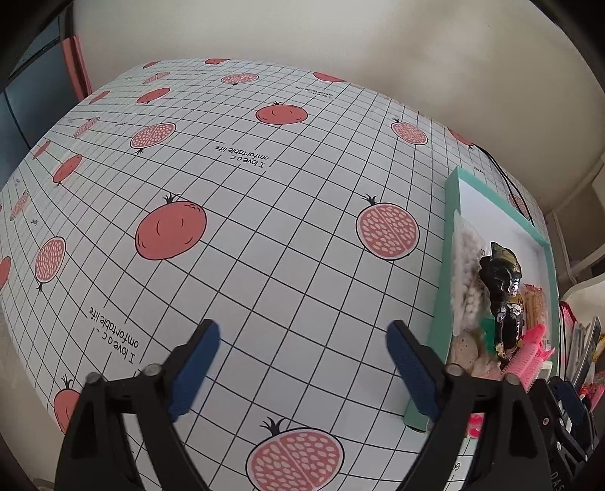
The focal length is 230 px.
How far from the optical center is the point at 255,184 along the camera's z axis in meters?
0.21

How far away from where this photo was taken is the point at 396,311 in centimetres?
17.4

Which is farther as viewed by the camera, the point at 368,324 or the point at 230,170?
the point at 230,170

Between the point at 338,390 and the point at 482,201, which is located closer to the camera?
the point at 338,390

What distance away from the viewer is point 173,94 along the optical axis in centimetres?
29.4

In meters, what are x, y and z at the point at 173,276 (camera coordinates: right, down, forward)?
(-0.101, 0.012, 0.164)

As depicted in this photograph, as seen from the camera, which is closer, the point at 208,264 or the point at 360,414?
the point at 360,414

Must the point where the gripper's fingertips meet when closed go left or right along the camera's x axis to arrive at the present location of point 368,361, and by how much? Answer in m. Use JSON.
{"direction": "right", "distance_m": 0.049}

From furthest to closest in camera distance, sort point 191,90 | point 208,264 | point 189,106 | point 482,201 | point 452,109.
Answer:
point 452,109 → point 191,90 → point 189,106 → point 482,201 → point 208,264

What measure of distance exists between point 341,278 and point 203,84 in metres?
0.43

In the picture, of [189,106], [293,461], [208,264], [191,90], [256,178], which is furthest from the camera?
[191,90]

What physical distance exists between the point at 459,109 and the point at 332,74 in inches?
11.60

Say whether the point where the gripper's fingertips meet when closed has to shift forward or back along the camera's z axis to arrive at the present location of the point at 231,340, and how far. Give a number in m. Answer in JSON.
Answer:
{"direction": "forward", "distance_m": 0.020}

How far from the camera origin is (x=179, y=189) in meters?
0.20

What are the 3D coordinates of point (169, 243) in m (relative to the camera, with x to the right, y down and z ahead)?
(-0.112, -0.015, 0.175)

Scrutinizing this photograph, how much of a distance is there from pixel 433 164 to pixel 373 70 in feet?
0.94

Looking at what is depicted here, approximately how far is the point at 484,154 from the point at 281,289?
483 mm

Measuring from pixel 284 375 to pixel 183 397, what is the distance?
9.1 cm

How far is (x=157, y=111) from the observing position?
265 millimetres

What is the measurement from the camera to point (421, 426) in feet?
0.37

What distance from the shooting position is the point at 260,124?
10.18 inches

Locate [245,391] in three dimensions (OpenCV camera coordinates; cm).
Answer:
(-3.8, 8.9, 13.7)

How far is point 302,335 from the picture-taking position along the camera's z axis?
159 millimetres

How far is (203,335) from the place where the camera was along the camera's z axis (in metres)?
0.09

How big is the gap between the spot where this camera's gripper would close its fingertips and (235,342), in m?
0.06

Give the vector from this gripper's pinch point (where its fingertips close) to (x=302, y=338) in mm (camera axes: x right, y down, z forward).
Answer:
(1, 20, 27)

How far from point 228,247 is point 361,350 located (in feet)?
0.43
